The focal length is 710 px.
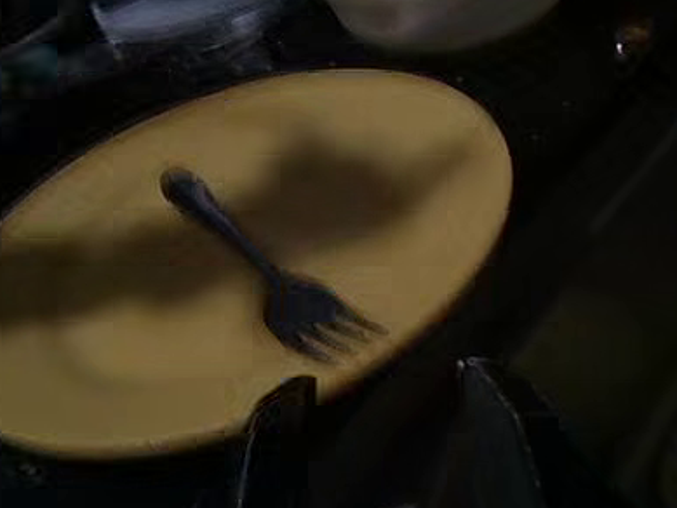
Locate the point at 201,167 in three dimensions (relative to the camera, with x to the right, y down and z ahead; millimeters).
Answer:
(-64, -40, 326)

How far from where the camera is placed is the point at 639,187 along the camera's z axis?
0.307 m

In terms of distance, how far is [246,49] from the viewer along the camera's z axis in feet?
1.471

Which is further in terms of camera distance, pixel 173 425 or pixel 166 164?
pixel 166 164

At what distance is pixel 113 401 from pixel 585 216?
0.196 metres

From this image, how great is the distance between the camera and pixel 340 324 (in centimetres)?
21.6

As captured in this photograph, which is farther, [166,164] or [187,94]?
[187,94]

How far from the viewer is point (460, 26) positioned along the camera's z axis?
342 millimetres

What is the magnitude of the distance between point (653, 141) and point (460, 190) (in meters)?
0.121

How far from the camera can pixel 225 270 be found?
26.3 centimetres

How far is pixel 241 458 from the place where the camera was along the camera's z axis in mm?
82

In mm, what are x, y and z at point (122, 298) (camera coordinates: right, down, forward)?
(-83, 17, 267)

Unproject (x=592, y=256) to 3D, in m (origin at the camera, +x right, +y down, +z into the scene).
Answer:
(0.106, 0.001, 0.292)

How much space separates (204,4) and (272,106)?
21.7 cm

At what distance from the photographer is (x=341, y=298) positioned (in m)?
0.230

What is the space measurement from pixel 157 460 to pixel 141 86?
30.1 cm

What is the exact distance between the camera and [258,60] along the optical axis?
428mm

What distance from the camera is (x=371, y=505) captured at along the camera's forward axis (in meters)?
0.209

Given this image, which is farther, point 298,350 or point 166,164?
point 166,164

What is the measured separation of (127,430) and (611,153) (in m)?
0.225

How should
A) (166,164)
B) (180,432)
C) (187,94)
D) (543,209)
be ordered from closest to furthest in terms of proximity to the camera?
(180,432), (543,209), (166,164), (187,94)

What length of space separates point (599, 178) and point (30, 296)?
0.779ft

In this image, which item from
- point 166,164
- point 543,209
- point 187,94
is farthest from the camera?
point 187,94
